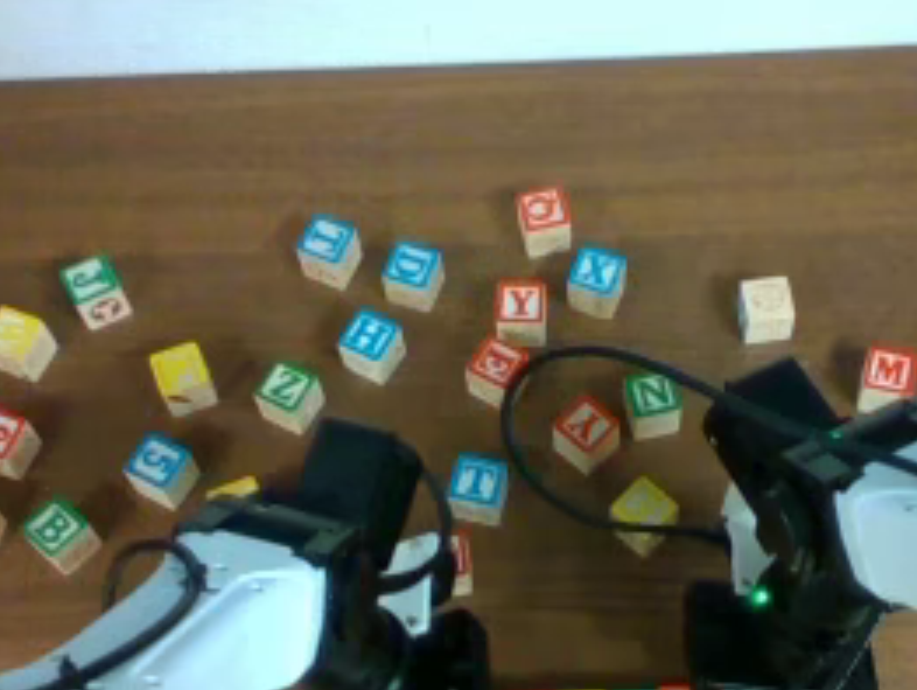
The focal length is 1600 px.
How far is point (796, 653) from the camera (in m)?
0.801
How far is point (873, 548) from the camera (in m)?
0.658
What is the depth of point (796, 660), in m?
0.805
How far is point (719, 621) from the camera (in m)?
0.836
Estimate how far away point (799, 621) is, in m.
0.784
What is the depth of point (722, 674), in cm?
81.8
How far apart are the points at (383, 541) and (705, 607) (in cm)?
17.6
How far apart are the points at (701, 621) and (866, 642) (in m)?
0.094
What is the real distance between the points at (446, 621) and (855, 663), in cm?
21.8
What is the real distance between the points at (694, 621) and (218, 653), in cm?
31.8
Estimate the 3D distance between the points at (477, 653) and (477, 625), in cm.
1.8
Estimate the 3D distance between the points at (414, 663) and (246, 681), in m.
0.201
